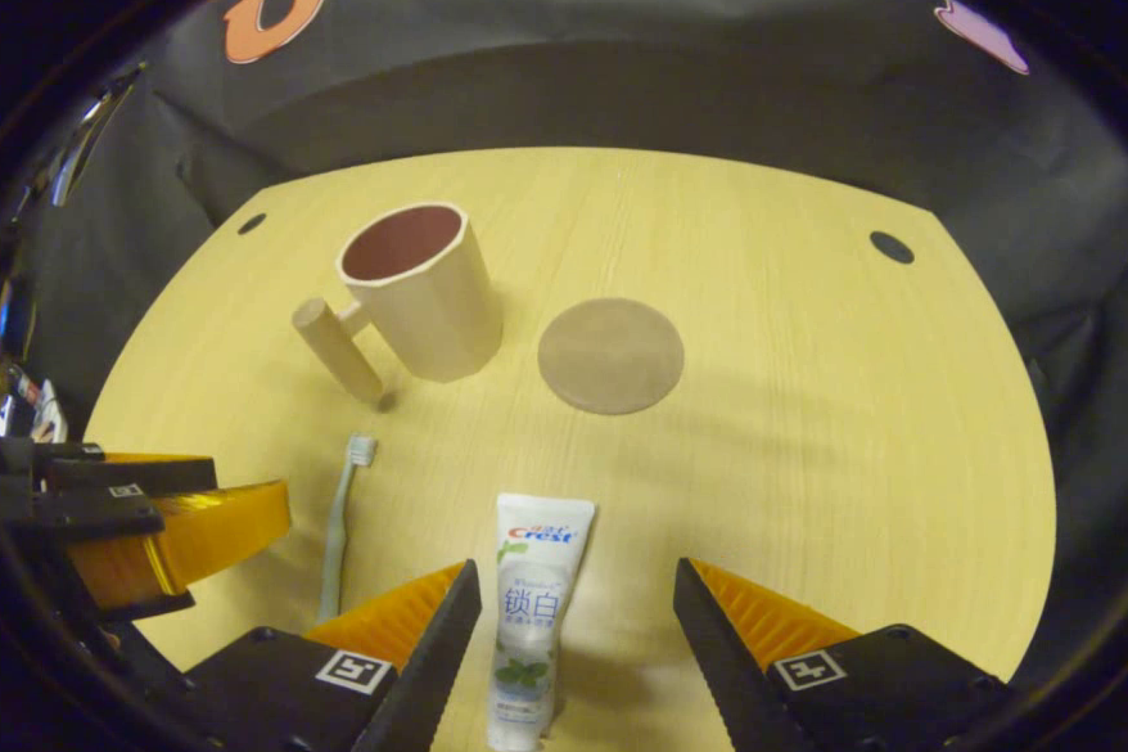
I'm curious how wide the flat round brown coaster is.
8.8 cm
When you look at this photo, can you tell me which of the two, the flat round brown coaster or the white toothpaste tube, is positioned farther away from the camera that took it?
the flat round brown coaster
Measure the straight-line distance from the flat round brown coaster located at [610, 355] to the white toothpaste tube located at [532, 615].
16.4 cm
